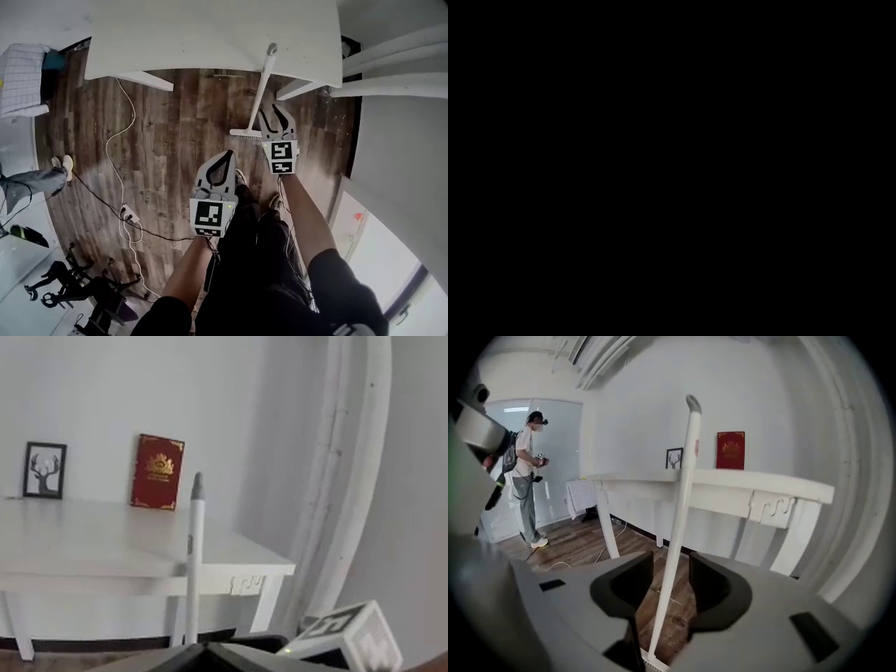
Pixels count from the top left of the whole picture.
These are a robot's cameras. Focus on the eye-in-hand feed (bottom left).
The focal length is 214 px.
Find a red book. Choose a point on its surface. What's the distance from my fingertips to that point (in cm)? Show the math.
Where the fingertips would meet: pixel (214, 631), depth ≈ 11.0 cm
Red book: pixel (157, 473), depth ≈ 79.0 cm
Ahead = object depth - fingertip depth = 79.0 - 11.0 = 68.0 cm
Right of the fingertips ≈ -16.8 cm
Down from the fingertips ≈ -27.9 cm
Straight-line distance = sqrt(ahead^2 + right^2 + down^2) = sqrt(68.0^2 + (-16.8)^2 + (-27.9)^2) = 75.4 cm
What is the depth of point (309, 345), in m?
0.89
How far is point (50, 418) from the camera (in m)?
0.62
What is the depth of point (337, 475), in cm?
64.8
